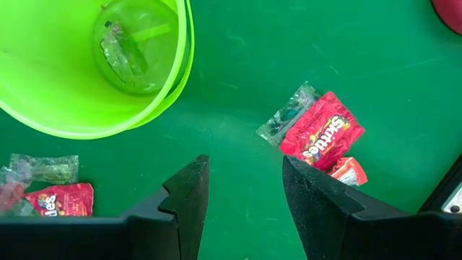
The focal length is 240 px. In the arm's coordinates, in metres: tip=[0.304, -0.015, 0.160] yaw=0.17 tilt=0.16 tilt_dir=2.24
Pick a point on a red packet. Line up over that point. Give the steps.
Red packet: at (63, 201)
Where the gripper would land: (250, 114)
Offset right in the picture ≈ -0.225 m
Offset up in the picture ≈ -0.103 m
Picture right, in the arm's axes = (cos(yaw), sin(yaw)) = (cos(0.17), sin(0.17)) = (0.986, 0.169)
Picture up, in the arm's axes = (-sin(yaw), cos(yaw)) = (-0.169, 0.986)
Move = offset right × picture right + offset up × picture up = -0.225 × (0.986, 0.169) + (-0.103) × (-0.169, 0.986) = (-0.204, -0.140) m
Goal = tip + move = (0.304, -0.015) + (-0.204, -0.140) = (0.100, -0.155) m
Length of the move = √((-0.204)² + (-0.140)²) = 0.247 m
Lined up to begin with (within 0.02 m)? 0.247 ≥ 0.02, so no
